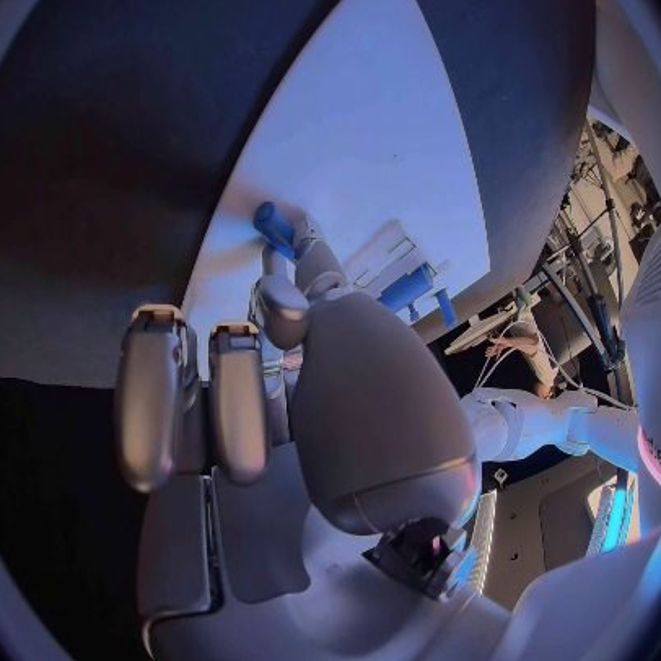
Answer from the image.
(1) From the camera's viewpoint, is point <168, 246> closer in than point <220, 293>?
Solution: Yep
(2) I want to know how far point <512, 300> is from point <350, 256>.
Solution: 170.2 centimetres
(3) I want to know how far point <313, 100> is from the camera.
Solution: 6.9 centimetres
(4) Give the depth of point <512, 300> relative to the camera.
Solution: 126.4 centimetres
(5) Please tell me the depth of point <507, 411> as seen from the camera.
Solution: 32.6 centimetres
